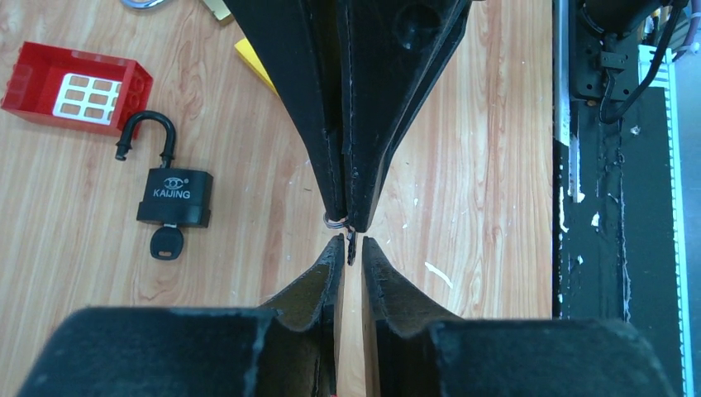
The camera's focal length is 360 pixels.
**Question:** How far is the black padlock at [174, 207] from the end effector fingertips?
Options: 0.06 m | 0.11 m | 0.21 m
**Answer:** 0.21 m

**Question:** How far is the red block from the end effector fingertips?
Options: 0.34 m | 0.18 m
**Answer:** 0.34 m

